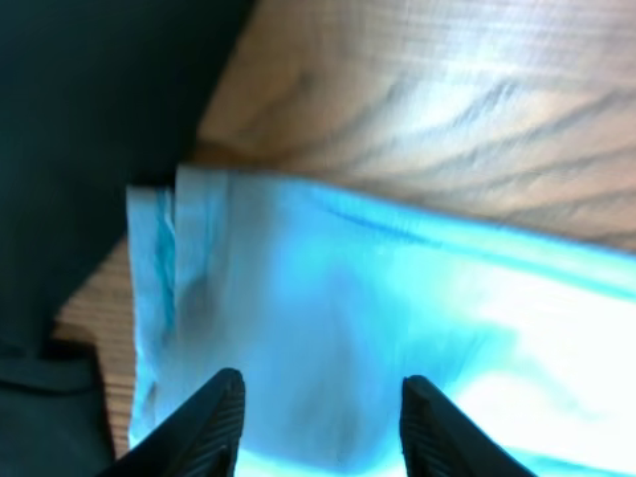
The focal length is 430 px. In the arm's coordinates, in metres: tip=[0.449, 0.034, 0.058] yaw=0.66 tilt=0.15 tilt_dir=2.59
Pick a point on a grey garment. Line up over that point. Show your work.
Grey garment: at (333, 290)
Going straight down, the gripper lands at: (329, 292)
Offset right in the image: about 0.002 m
Offset up in the image: about 0.001 m
Image right, in the arm's axes = (cos(yaw), sin(yaw)) = (cos(0.66), sin(0.66)) = (0.790, 0.613)
Image up, in the arm's axes = (-sin(yaw), cos(yaw)) = (-0.613, 0.790)
Move = offset right * image right + offset up * image up = 0.002 * (0.790, 0.613) + 0.001 * (-0.613, 0.790) = (0.001, 0.002) m
Goal = tip + move = (0.449, 0.034) + (0.001, 0.002) = (0.450, 0.036) m
Distance to move = sqrt(0.001^2 + 0.002^2) = 0.002 m
Lined up to begin with (within 0.02 m)? 0.002 < 0.02, so yes
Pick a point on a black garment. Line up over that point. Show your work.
Black garment: at (56, 88)
Going straight down, the gripper lands at: (329, 292)
Offset right in the image: about -0.080 m
Offset up in the image: about 0.065 m
Image right, in the arm's axes = (cos(yaw), sin(yaw)) = (cos(0.66), sin(0.66)) = (0.790, 0.613)
Image up, in the arm's axes = (-sin(yaw), cos(yaw)) = (-0.613, 0.790)
Move = offset right * image right + offset up * image up = -0.080 * (0.790, 0.613) + 0.065 * (-0.613, 0.790) = (-0.103, 0.002) m
Goal = tip + move = (0.449, 0.034) + (-0.103, 0.002) = (0.346, 0.036) m
Distance to move = sqrt((-0.103)^2 + 0.002^2) = 0.103 m
Lined up to begin with (within 0.02 m)? 0.103 >= 0.02, so no
